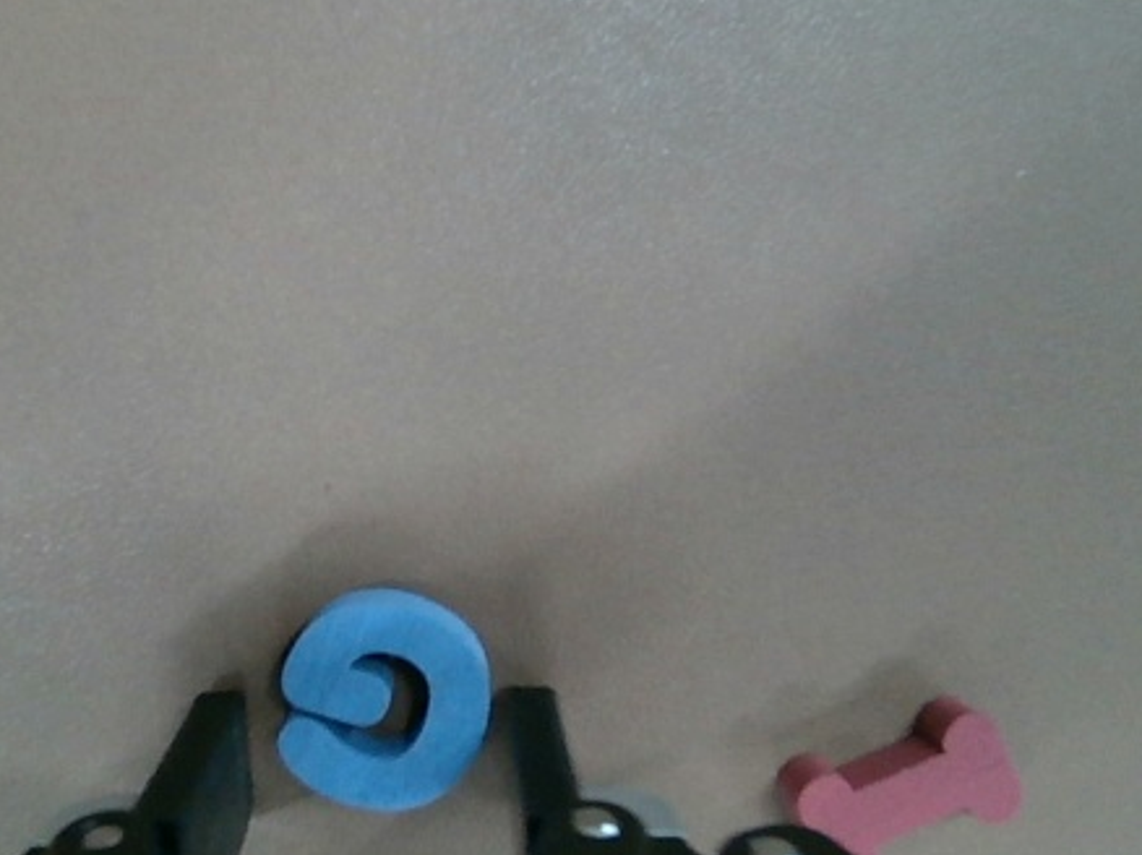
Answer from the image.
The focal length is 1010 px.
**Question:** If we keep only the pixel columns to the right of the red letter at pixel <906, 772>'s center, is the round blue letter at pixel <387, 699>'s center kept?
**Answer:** no

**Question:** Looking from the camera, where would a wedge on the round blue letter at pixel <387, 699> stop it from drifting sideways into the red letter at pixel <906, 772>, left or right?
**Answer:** right

